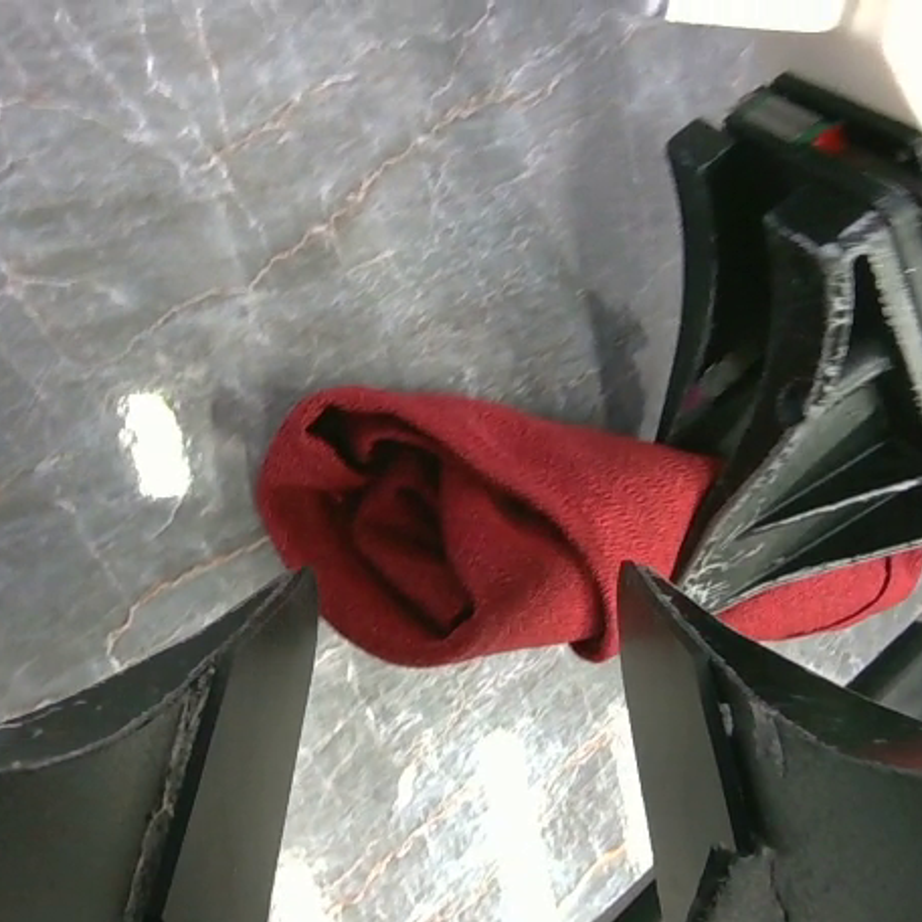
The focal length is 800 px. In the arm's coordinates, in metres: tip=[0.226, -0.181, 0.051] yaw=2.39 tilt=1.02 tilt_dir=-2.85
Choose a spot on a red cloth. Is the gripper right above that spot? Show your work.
Red cloth: at (459, 526)
Going straight down, the gripper lands at: (364, 565)
Gap right in the picture ≈ 0.011 m
Gap up in the picture ≈ 0.010 m
Picture right, in the arm's axes = (cos(yaw), sin(yaw)) = (cos(2.39), sin(2.39)) = (-0.731, 0.683)
Picture up, in the arm's axes = (-sin(yaw), cos(yaw)) = (-0.683, -0.731)
Move = gap right × picture right + gap up × picture up = 0.011 × (-0.731, 0.683) + 0.010 × (-0.683, -0.731) = (-0.015, 0.000) m
Target = tip + move = (0.226, -0.181) + (-0.015, 0.000) = (0.211, -0.181) m
Distance to move = √((-0.015)² + 0.000²) = 0.015 m
Lined up (within 0.02 m)? 0.015 < 0.02, so yes
